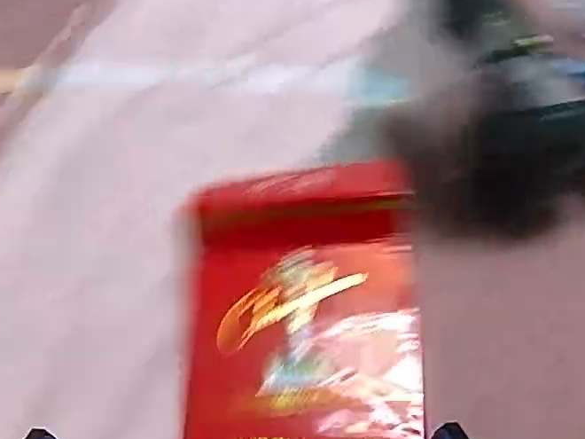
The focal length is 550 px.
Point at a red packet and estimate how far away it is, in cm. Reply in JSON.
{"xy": [309, 371], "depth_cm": 12.2}
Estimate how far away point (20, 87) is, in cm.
23.2
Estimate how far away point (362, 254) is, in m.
0.133
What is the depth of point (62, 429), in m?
0.149
